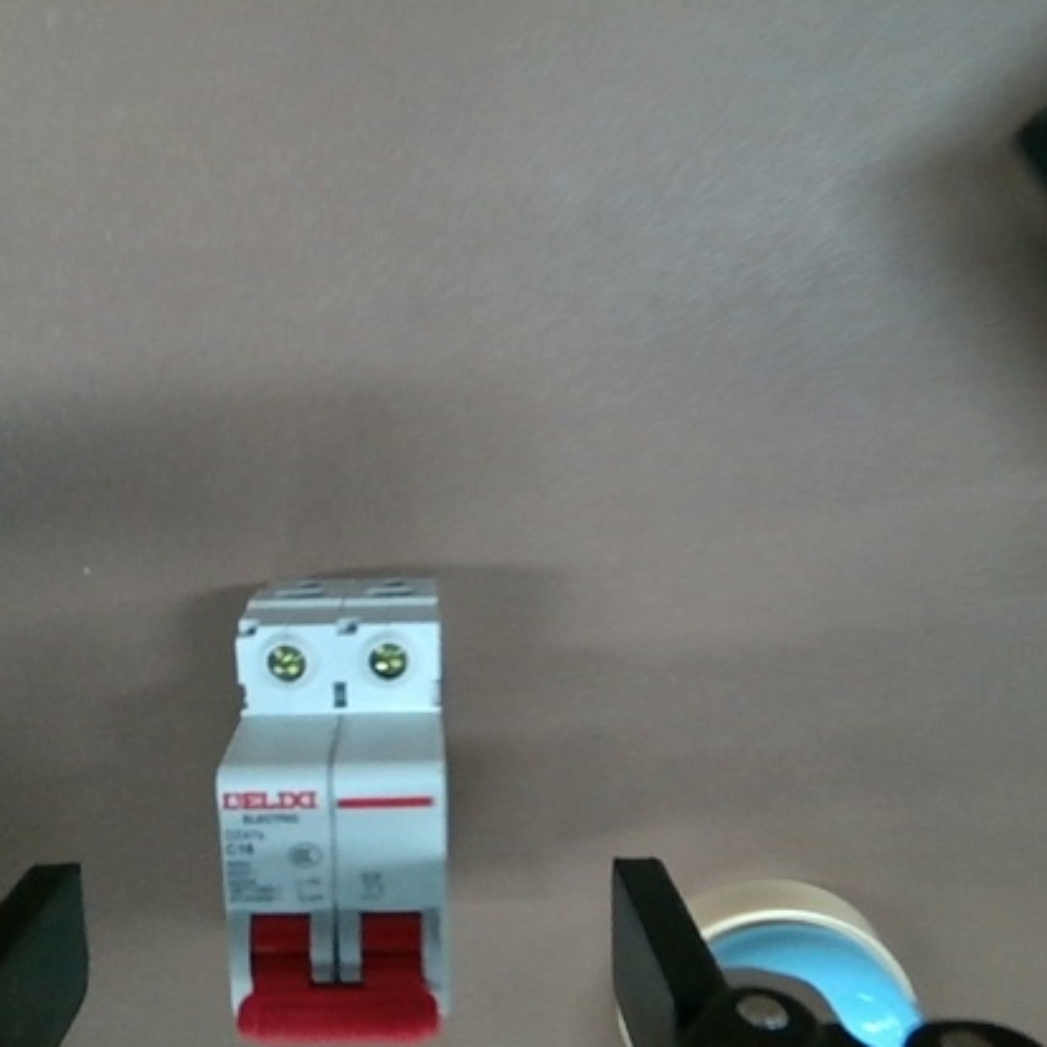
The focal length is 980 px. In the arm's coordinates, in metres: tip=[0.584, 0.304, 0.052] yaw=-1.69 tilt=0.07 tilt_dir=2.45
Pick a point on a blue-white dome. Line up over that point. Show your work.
Blue-white dome: at (812, 969)
Going straight down, the gripper lands at: (347, 885)
Gap right in the image ≈ 0.092 m
Gap up in the image ≈ -0.038 m
Image right, in the arm's axes = (cos(yaw), sin(yaw)) = (cos(-1.69), sin(-1.69)) = (-0.119, -0.993)
Image up, in the arm's axes = (-sin(yaw), cos(yaw)) = (0.993, -0.119)
Move = gap right · image right + gap up · image up = 0.092 · (-0.119, -0.993) + (-0.038) · (0.993, -0.119) = (-0.049, -0.087) m
Goal = tip + move = (0.584, 0.304) + (-0.049, -0.087) = (0.535, 0.217) m
Distance to move = √((-0.049)² + (-0.087)²) = 0.100 m
Lined up already (within 0.02 m)? 0.100 ≥ 0.02, so no
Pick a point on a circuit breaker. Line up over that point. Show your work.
Circuit breaker: at (338, 807)
Going straight down, the gripper lands at: (347, 885)
Gap right in the image ≈ -0.001 m
Gap up in the image ≈ 0.017 m
Image right, in the arm's axes = (cos(yaw), sin(yaw)) = (cos(-1.69), sin(-1.69)) = (-0.119, -0.993)
Image up, in the arm's axes = (-sin(yaw), cos(yaw)) = (0.993, -0.119)
Move = gap right · image right + gap up · image up = -0.001 · (-0.119, -0.993) + 0.017 · (0.993, -0.119) = (0.017, -0.001) m
Goal = tip + move = (0.584, 0.304) + (0.017, -0.001) = (0.601, 0.303) m
Distance to move = √(0.017² + (-0.001)²) = 0.017 m
Lined up already (within 0.02 m)? 0.017 < 0.02, so yes
